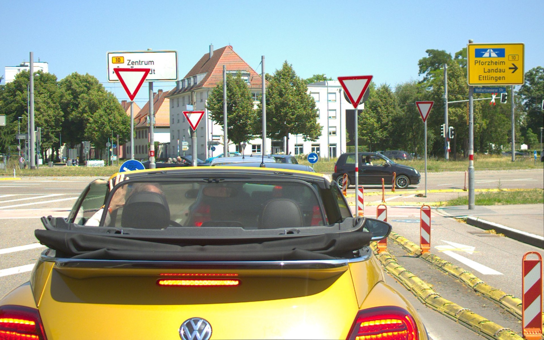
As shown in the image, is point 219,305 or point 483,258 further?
point 483,258

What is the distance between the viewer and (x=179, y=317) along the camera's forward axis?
339 centimetres

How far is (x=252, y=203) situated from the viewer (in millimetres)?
4636

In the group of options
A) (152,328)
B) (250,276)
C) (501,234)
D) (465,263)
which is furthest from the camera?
(501,234)

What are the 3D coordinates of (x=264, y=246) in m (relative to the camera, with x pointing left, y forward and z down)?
(0.02, 3.82, 0.31)

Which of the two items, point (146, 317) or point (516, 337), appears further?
point (516, 337)

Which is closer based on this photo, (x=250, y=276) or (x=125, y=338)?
(x=125, y=338)

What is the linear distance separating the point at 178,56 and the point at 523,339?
62.0 ft

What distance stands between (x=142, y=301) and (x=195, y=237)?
1.16 metres

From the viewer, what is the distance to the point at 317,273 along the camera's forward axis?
3613 millimetres

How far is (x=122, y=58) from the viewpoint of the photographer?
25388 millimetres

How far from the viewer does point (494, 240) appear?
1763 centimetres

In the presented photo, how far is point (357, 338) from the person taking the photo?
11.4 ft

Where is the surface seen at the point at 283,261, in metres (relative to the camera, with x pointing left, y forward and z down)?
(-0.05, 3.67, 0.36)

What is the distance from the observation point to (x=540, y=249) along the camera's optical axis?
627 inches

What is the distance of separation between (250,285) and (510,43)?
23322mm

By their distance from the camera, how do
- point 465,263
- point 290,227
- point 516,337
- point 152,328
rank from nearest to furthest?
point 152,328
point 290,227
point 516,337
point 465,263

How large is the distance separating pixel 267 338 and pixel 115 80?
870 inches

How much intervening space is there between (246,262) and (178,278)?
11.4 inches

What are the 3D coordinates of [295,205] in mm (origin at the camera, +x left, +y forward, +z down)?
(-120, 4643, 187)

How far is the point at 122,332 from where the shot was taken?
3354mm

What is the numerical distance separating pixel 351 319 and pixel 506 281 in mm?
8974

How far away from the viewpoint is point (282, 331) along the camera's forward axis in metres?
3.38
